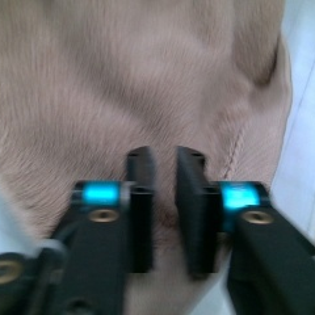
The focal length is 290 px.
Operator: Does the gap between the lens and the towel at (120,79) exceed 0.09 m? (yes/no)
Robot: Yes.
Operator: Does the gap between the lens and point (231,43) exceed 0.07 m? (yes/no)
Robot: Yes.
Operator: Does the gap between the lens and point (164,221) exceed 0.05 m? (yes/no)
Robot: Yes.
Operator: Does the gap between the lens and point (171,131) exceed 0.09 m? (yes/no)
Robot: Yes.
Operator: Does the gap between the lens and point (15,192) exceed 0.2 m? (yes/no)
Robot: No.
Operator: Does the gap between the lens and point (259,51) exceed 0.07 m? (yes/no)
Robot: Yes.
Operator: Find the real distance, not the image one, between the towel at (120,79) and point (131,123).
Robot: My estimate is 0.024 m.
